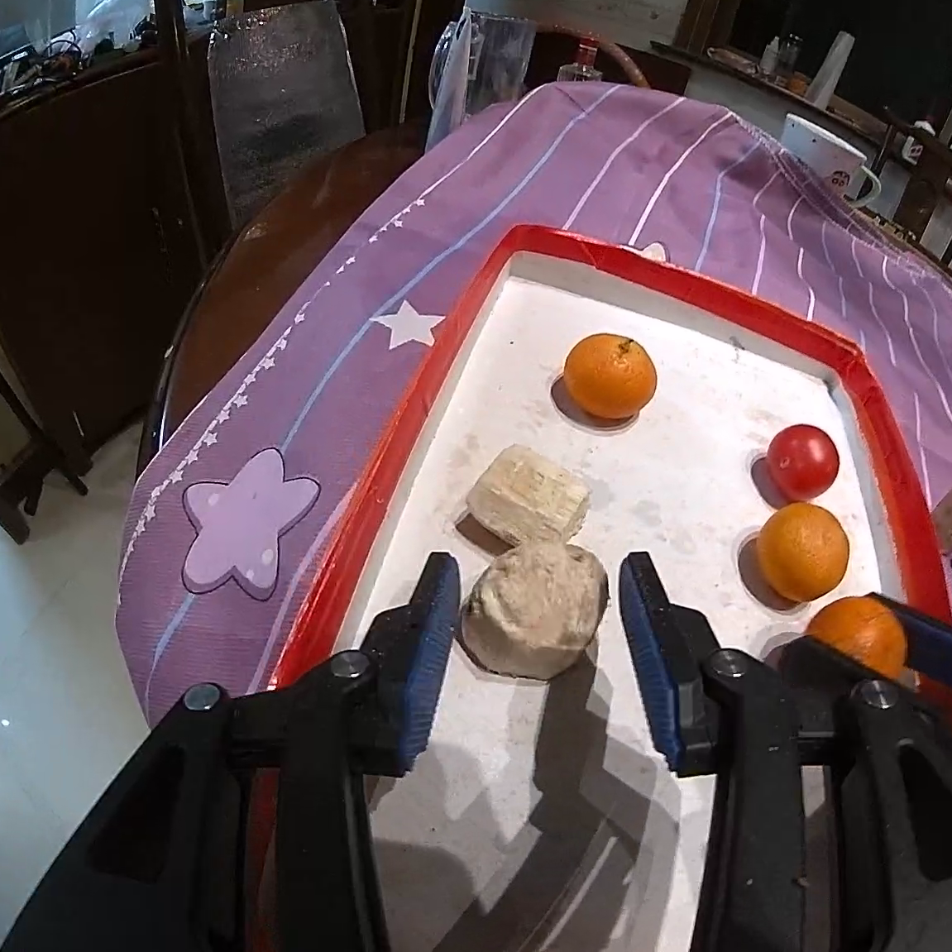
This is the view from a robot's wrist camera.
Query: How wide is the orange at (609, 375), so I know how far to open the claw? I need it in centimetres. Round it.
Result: 3 centimetres
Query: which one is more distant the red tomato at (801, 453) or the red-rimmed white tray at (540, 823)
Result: the red tomato
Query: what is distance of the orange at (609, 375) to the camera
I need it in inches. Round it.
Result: 7 inches
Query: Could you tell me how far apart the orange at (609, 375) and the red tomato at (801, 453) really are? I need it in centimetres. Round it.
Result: 8 centimetres
